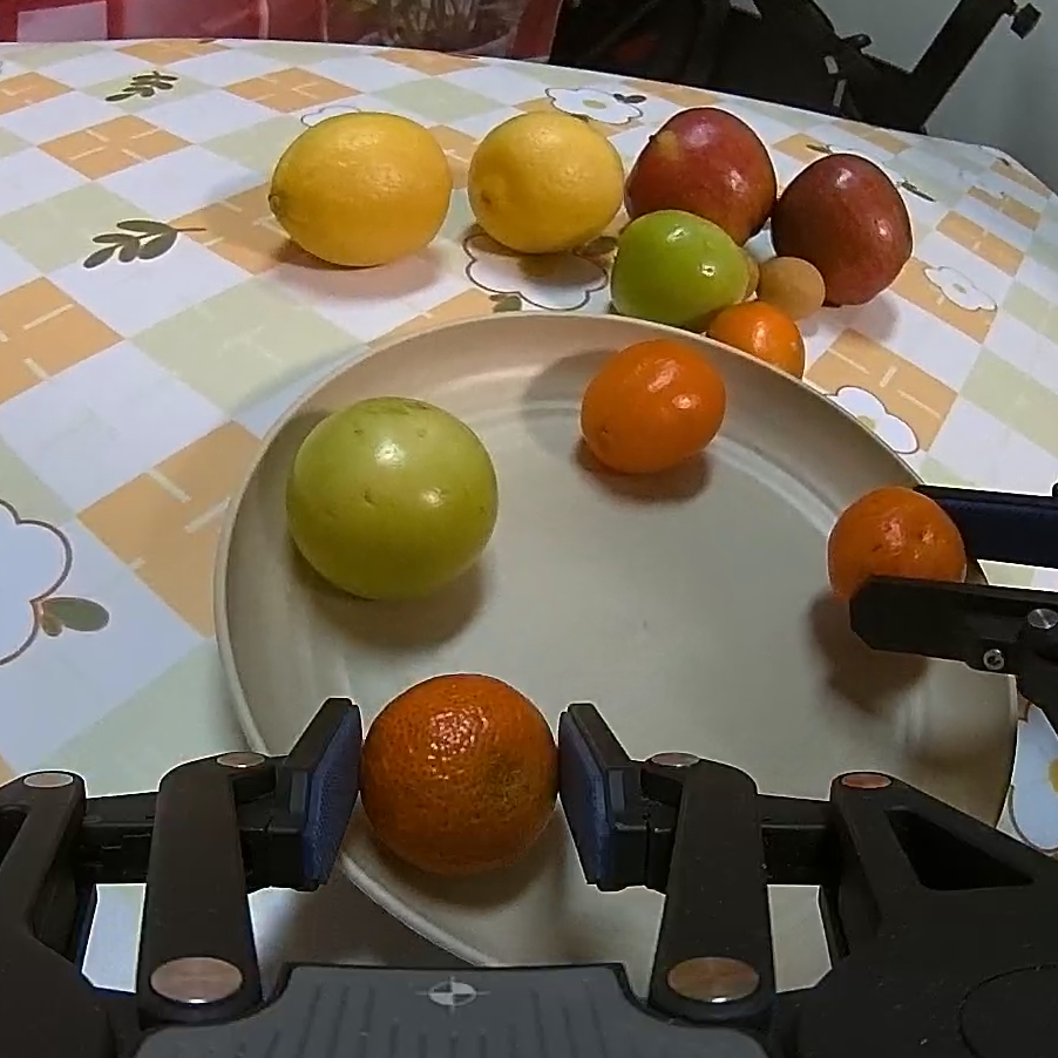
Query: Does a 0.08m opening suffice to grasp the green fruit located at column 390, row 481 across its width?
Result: yes
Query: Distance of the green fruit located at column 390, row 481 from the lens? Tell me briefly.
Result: About 0.181m.
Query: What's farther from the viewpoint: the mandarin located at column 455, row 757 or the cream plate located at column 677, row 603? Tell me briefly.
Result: the cream plate
